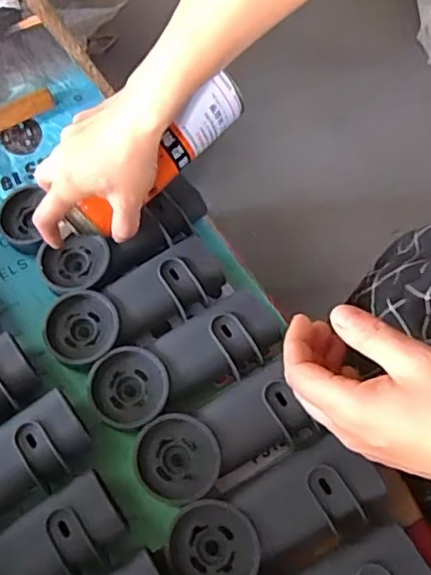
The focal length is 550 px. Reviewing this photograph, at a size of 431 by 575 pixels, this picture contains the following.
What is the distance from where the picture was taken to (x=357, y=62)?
1.749m

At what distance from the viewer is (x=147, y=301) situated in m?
0.478

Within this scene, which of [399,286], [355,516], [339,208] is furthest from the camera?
[339,208]

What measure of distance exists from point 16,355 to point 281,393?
8.49 inches

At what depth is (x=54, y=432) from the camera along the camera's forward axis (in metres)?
0.408

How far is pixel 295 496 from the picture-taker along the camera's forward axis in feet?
1.342

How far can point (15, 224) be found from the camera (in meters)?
0.518

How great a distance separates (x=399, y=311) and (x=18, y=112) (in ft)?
1.418

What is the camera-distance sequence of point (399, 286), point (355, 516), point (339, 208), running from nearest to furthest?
point (355, 516), point (399, 286), point (339, 208)

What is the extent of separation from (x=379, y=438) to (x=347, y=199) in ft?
4.672

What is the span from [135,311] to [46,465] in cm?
14.8

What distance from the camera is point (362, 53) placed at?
1746 millimetres

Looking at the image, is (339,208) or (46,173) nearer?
(46,173)

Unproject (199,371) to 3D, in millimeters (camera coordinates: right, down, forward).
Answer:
(-16, 70, 456)

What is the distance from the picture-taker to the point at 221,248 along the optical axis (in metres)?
0.527

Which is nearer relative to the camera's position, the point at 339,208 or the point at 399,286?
the point at 399,286

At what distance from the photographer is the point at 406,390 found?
301 mm

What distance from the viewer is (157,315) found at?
1.573 feet

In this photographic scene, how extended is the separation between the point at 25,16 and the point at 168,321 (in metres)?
0.470

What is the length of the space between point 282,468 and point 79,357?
0.183 meters

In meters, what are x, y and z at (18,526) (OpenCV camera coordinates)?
(-0.144, 0.174, 0.378)

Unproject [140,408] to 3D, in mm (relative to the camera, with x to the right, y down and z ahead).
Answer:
(-63, 97, 438)
